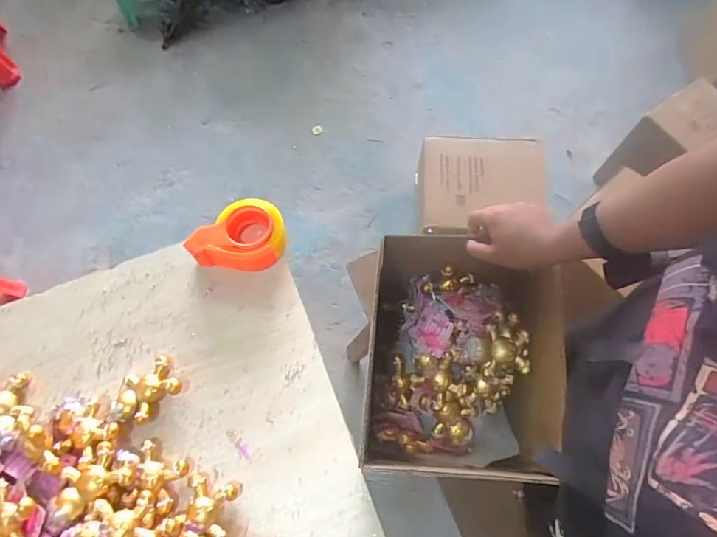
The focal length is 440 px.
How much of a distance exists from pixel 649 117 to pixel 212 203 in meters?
1.476

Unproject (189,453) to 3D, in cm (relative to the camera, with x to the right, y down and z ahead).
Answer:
(-24.7, 27.0, 64.8)

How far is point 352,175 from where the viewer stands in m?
1.644

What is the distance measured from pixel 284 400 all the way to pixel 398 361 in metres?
0.218

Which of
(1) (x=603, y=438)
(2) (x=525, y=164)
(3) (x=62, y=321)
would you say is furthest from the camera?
(2) (x=525, y=164)

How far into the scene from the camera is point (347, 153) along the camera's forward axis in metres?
1.647

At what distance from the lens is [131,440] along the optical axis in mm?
654

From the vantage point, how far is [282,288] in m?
0.753

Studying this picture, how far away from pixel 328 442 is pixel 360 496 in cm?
8.6

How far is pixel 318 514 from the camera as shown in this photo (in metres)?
0.618

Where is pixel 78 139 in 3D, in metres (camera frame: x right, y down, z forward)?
(-1.057, -0.489, 1.674)

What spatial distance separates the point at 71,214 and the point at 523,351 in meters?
1.759

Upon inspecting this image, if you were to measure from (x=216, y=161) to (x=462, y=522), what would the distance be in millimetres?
1504

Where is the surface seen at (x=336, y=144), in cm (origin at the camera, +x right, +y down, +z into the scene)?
(-8.3, -47.0, 168.5)

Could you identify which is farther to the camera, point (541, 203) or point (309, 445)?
point (541, 203)

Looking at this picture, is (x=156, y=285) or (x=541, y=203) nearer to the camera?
(x=156, y=285)

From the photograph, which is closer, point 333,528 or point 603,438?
point 603,438

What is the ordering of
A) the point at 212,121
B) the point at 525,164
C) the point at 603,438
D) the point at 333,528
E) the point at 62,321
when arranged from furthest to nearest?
1. the point at 212,121
2. the point at 525,164
3. the point at 62,321
4. the point at 333,528
5. the point at 603,438

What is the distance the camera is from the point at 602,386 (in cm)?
40.7

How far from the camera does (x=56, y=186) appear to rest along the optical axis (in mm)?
1756

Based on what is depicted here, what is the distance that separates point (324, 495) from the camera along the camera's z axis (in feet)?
2.066

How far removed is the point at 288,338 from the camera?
2.343 feet

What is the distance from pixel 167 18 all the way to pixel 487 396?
1.826 meters
